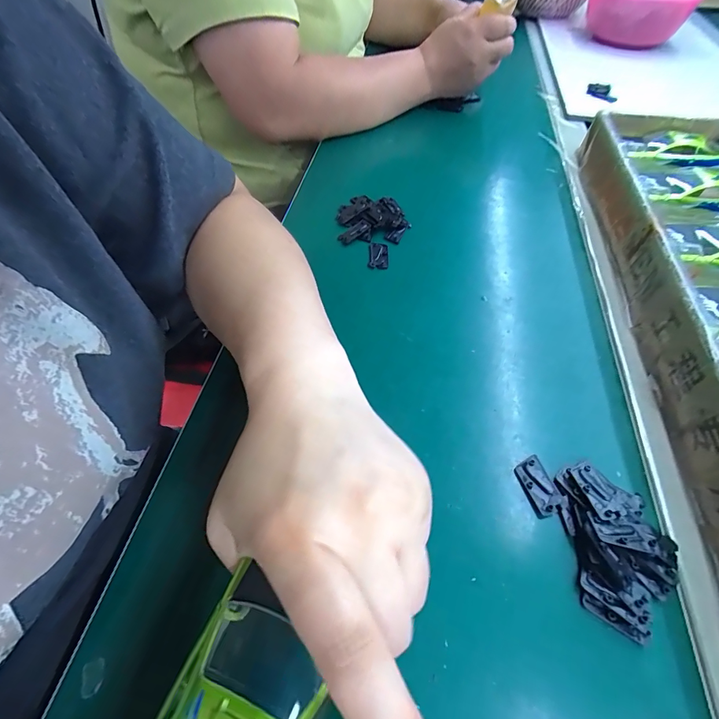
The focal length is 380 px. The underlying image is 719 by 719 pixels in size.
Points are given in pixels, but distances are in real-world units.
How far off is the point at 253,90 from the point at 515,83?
0.430 meters

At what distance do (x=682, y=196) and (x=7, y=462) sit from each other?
52.2 cm

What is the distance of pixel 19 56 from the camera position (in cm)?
16.7

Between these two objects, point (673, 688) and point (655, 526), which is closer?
point (673, 688)

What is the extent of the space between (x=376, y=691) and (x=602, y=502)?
0.174 metres

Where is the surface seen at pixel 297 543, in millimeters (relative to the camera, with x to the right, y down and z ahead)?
(-18, 56, 114)

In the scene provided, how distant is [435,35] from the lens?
0.491m

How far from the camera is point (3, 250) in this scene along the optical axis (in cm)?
16.4

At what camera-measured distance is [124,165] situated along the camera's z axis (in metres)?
0.210

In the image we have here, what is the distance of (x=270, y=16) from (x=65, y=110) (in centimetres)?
30.8

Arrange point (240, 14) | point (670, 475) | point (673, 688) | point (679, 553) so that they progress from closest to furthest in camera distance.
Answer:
point (673, 688), point (679, 553), point (670, 475), point (240, 14)

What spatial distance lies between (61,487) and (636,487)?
0.307m

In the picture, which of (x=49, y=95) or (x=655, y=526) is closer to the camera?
(x=49, y=95)

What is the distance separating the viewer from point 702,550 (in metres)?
0.192

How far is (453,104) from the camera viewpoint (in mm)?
528

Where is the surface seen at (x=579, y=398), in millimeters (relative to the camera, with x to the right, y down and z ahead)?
(156, 28, 255)

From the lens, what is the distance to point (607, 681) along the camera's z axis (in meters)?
0.169

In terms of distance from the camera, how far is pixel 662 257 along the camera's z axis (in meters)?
0.271

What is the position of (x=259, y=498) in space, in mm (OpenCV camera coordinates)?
(-33, 48, 129)

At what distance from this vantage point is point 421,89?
20.00 inches

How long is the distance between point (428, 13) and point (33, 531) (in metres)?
0.760

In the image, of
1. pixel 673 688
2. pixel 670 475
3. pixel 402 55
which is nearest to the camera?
pixel 673 688

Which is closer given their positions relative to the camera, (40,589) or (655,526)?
(40,589)
